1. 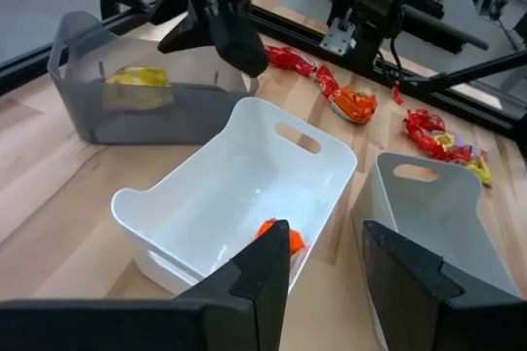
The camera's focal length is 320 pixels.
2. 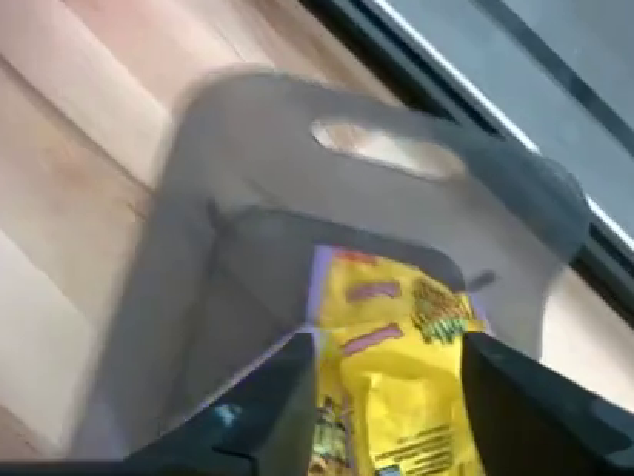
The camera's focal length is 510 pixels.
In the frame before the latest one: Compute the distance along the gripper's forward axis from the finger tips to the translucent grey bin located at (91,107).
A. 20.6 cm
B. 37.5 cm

A

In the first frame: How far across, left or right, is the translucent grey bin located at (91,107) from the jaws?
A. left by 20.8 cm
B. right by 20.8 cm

A

